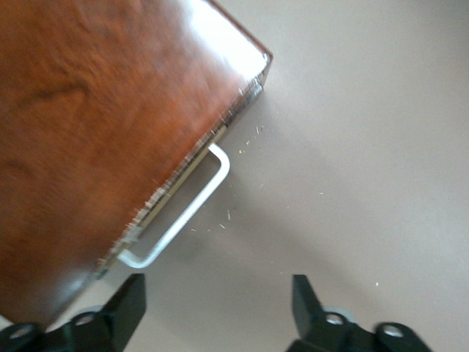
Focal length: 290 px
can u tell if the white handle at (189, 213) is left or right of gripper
It's left for the white handle at (189, 213).
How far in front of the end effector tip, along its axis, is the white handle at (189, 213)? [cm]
17.6 centimetres in the pointing direction.
